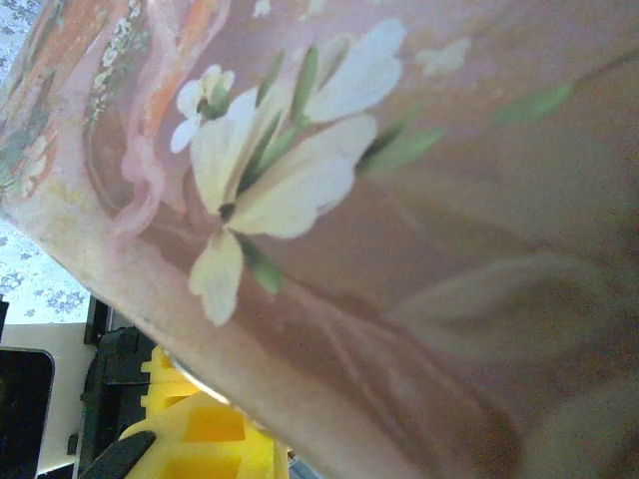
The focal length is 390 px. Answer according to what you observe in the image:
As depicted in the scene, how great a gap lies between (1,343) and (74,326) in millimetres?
34

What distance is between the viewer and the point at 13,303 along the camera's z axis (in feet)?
1.836

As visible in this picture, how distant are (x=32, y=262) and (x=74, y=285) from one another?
6.8cm

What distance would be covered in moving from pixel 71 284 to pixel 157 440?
65.4 centimetres

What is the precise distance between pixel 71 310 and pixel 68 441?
1.861ft

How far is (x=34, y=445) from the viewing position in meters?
0.122

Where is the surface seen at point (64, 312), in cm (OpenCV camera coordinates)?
(-40.3, 11.5, 60.7)

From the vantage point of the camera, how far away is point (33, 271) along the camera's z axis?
566 mm

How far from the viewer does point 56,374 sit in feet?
0.440

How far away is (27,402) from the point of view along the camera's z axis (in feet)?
0.389

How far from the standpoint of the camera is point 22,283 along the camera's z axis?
1.843 feet

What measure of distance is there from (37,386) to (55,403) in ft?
0.047

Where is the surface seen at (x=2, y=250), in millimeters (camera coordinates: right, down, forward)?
(-443, 15, 537)

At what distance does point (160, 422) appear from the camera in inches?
2.64

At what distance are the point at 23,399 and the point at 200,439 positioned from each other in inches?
3.62

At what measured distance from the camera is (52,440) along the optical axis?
13.1 cm

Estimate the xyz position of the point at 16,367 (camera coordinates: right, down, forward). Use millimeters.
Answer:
(-91, 38, 115)

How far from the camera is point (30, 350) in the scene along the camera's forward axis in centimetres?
12.1
